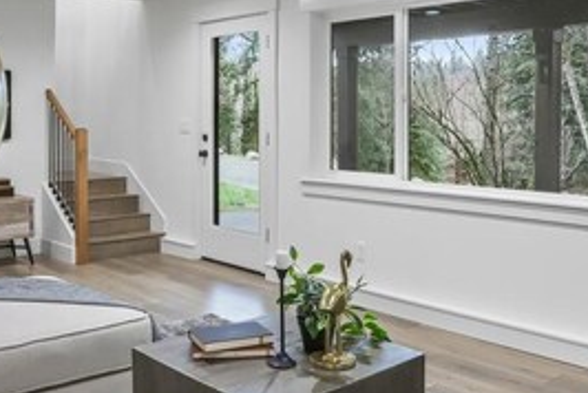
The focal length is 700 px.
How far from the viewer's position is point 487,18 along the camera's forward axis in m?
4.09

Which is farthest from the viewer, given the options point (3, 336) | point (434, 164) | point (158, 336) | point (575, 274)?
point (434, 164)

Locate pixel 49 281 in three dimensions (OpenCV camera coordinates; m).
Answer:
(-1.11, 0.38, 3.18)

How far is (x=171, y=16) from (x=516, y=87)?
322 cm

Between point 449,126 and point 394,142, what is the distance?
0.42 meters

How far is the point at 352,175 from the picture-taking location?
4.86 m

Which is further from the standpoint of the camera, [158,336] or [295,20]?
[295,20]

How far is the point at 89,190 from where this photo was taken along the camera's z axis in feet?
21.1

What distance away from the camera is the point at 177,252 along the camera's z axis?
615cm

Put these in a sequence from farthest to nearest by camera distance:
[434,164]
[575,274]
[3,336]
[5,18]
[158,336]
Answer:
[5,18] > [434,164] > [575,274] > [158,336] > [3,336]

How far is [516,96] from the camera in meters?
4.03

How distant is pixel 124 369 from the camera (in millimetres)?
2668

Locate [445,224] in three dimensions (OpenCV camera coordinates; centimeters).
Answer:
(88, 14, 421)

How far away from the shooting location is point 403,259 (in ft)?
14.6

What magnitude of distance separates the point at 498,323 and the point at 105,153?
4.46 m

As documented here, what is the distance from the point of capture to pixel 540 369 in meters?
3.59

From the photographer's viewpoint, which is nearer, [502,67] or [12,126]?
[502,67]

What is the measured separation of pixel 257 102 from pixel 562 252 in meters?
2.53

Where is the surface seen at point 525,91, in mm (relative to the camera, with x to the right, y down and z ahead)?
(1294, -605, 3987)

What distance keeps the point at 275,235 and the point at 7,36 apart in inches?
113

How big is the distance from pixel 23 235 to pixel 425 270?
10.7ft

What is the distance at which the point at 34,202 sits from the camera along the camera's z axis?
591cm

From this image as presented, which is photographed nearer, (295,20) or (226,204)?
(295,20)
